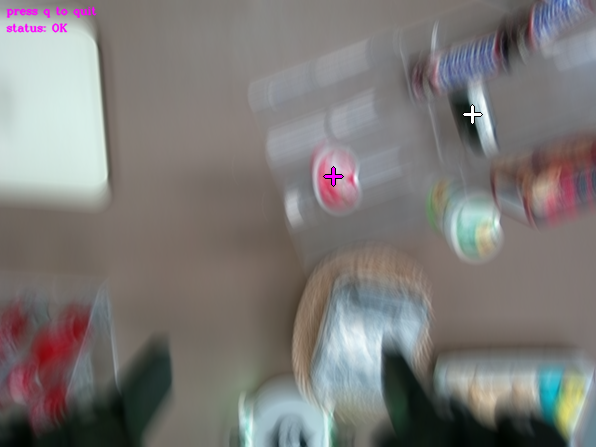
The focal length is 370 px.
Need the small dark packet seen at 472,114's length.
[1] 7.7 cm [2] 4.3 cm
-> 1
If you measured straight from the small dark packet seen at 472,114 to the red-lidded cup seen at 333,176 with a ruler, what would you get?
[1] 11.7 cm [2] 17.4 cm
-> 2
